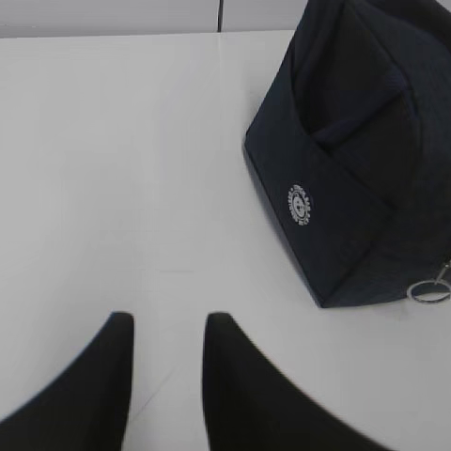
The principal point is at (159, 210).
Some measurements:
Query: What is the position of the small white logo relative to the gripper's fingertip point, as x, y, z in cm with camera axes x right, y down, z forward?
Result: (11.4, -3.6, 26.3)
